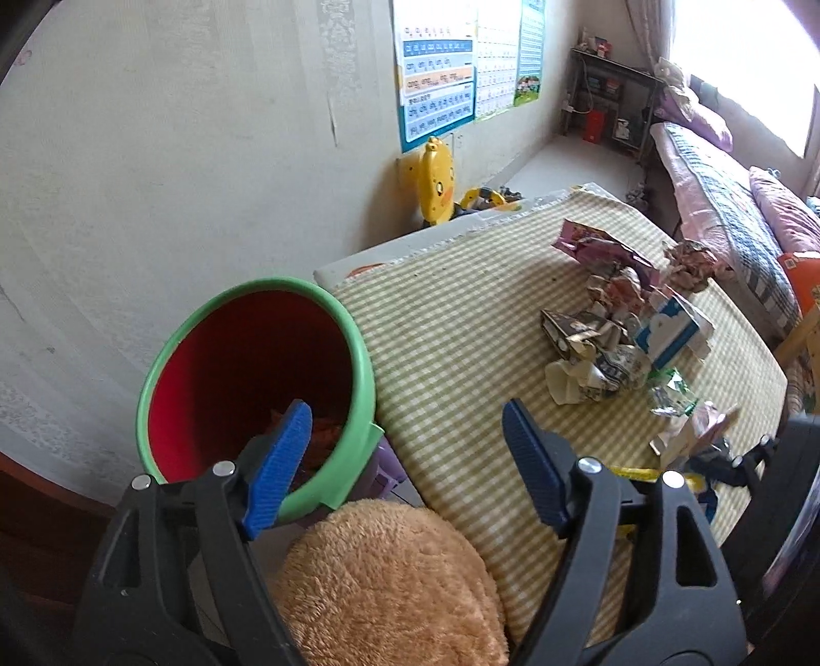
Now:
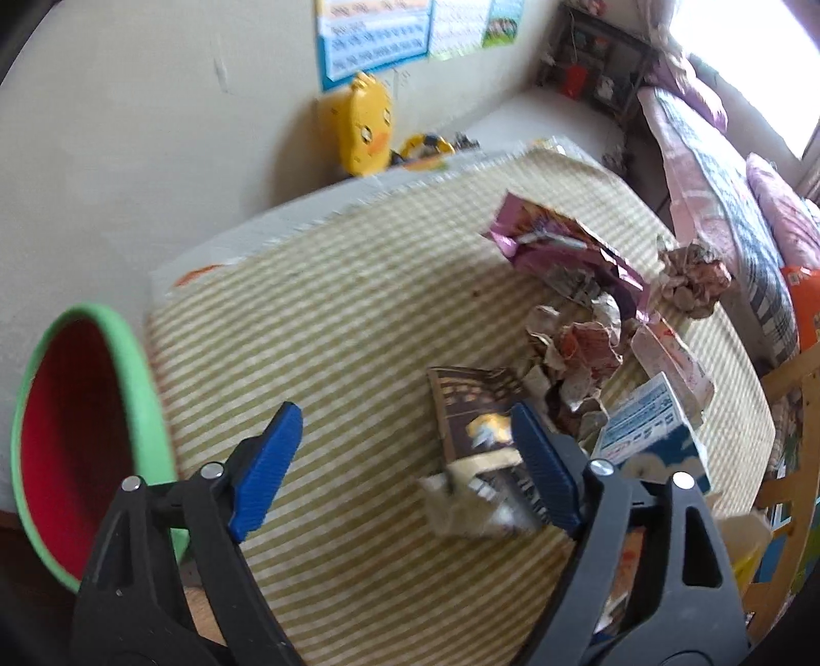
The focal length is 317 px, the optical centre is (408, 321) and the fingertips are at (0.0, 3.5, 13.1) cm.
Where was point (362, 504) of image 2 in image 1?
[514, 387]
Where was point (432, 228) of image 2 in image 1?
[521, 244]
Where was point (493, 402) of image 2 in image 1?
[578, 320]
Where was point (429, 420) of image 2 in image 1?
[544, 340]
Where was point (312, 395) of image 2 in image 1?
[472, 332]
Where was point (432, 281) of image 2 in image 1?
[528, 272]
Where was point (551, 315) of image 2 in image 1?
[600, 280]
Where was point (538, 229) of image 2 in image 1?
[586, 236]
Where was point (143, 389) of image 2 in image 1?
[356, 331]
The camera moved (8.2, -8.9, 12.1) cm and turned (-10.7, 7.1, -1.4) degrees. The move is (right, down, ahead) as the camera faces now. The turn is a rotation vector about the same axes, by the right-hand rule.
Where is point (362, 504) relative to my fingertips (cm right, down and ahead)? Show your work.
Same point in image 1: (514, 387)
Lens distortion: too large to triangulate
Estimated depth ≈ 15.1 cm
Right of the camera ≈ -2.5 cm
Down from the camera ≈ 10.0 cm
From the fingertips = (right, down, depth) - fingertips = (-2.5, 10.0, 15.1) - (0.0, 3.5, 13.1) = (-2.5, 6.5, 2.0) cm
Would the fingertips close on that exact spot? no
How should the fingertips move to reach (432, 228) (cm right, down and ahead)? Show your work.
Same point in image 1: (521, 244)
Lens distortion: too large to triangulate
Estimated depth ≈ 24.2 cm
Right of the camera ≈ 2.0 cm
Down from the camera ≈ -7.4 cm
From the fingertips = (right, down, depth) - fingertips = (2.0, -7.4, 24.2) - (0.0, 3.5, 13.1) = (2.0, -10.9, 11.1) cm
Would the fingertips close on that exact spot? no
